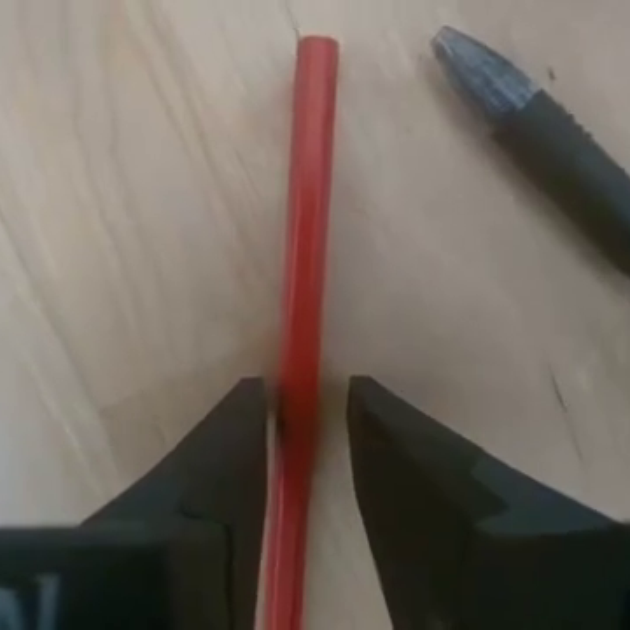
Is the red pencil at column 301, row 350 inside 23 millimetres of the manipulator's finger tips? Yep.
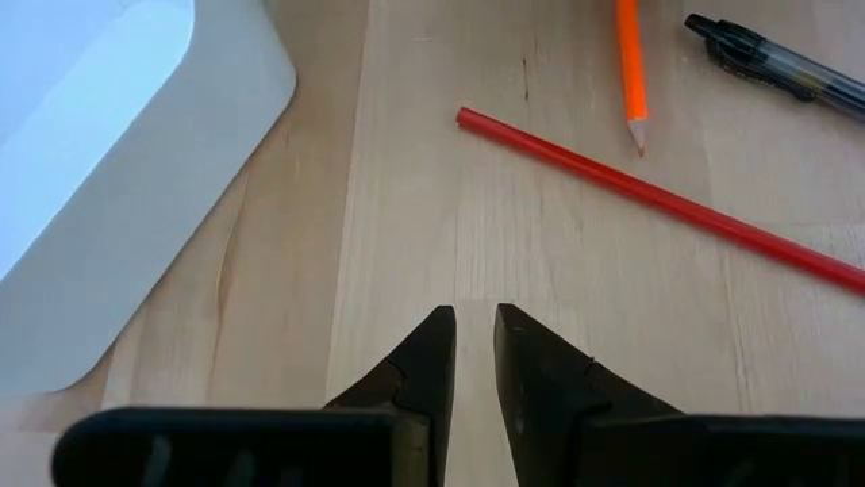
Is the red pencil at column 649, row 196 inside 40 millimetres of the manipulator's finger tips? Nope.
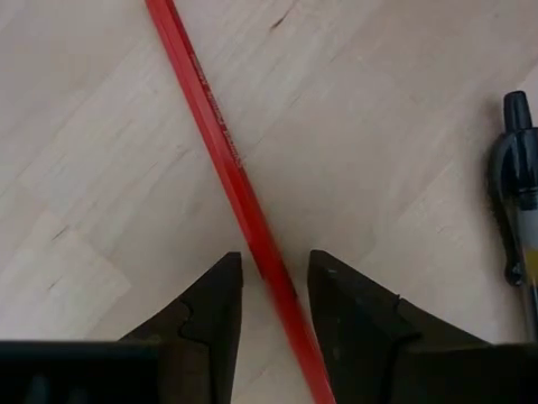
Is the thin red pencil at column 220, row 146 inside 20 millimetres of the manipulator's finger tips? Nope.
